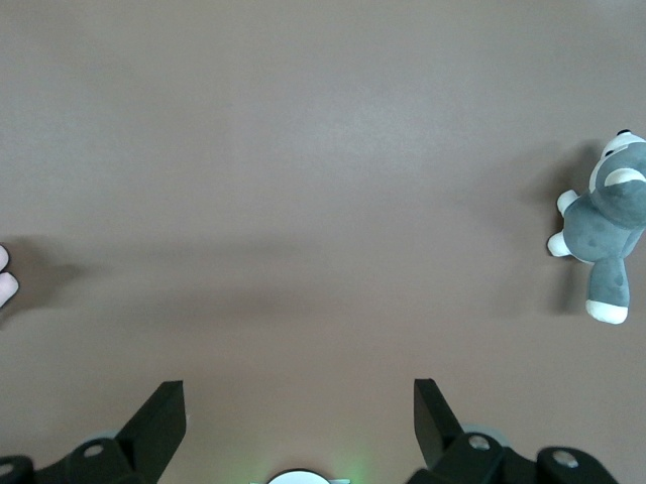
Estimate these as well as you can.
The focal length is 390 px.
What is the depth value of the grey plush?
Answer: 21.8 inches
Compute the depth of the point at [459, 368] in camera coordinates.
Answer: 27.1 inches
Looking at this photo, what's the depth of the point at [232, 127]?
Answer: 23.9 inches
